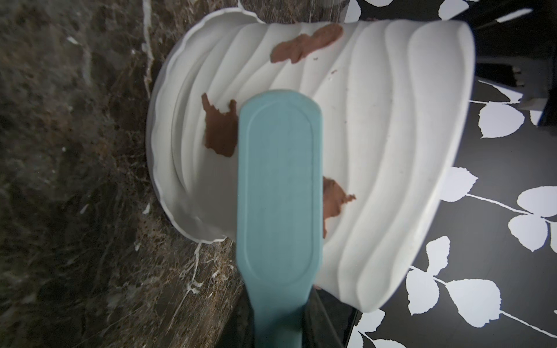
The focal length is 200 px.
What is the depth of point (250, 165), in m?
0.075
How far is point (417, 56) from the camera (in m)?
0.088
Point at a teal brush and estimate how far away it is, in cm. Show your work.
Position in the image: (294, 177)
Edges: (237, 218), (322, 219)
Size in the image = sqrt((322 - 237)**2 + (219 - 218)**2) = 85 px
True size ~ 3.2 cm
Distance from the camera = focal length * true size / size in the image = 200 * 3.2 / 85 = 7.5 cm
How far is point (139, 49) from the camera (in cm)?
12.3
